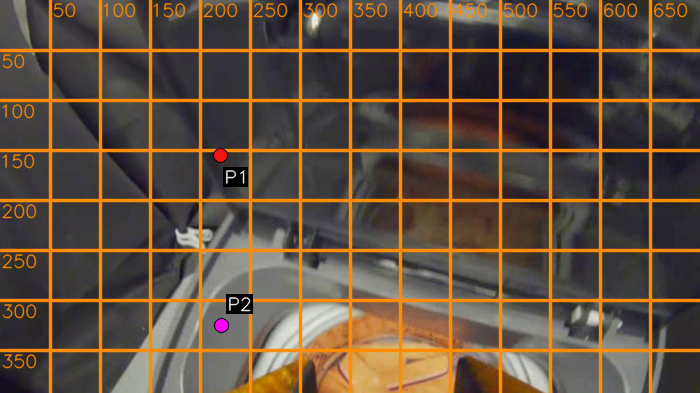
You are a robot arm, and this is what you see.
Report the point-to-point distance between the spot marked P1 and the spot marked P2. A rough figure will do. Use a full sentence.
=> A string stretched from the spot marked P1 to the spot marked P2 would measure 15 cm.
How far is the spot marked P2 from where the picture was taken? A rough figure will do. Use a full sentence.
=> By my estimate, the spot marked P2 is 24 cm from the camera.
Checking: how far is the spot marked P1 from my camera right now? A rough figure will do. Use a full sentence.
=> The camera is separated from the spot marked P1 by 21 cm.
